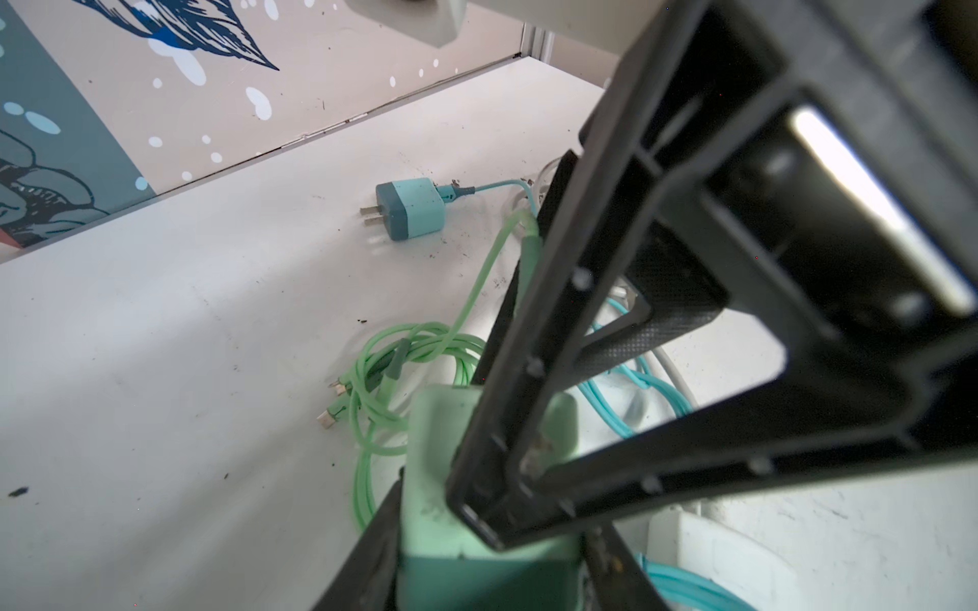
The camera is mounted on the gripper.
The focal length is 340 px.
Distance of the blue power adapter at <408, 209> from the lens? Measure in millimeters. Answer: around 258 millimetres
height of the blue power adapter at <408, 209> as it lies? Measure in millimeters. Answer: around 27 millimetres
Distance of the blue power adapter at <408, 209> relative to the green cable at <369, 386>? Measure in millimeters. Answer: around 129 millimetres
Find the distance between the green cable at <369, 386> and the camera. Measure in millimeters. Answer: around 187 millimetres
